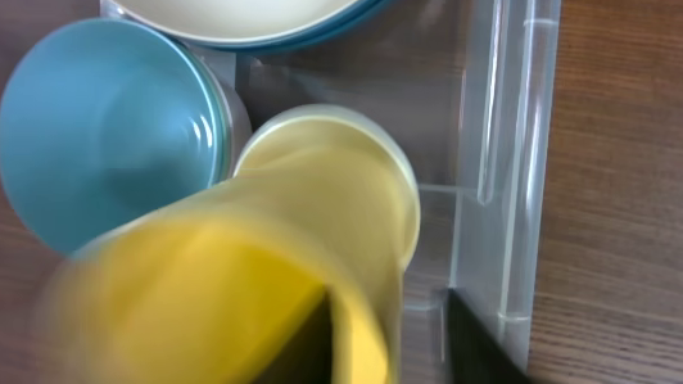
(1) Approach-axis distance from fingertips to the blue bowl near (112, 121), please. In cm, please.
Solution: Approx. 15.1 cm
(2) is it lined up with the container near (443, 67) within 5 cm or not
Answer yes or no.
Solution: Yes
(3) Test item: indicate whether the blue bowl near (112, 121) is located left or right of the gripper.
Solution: Left
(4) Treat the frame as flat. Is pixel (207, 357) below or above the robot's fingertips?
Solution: Below
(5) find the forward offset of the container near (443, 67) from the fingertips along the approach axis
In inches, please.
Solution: Approx. 6.8 in
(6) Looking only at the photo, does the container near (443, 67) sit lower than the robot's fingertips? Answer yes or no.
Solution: No
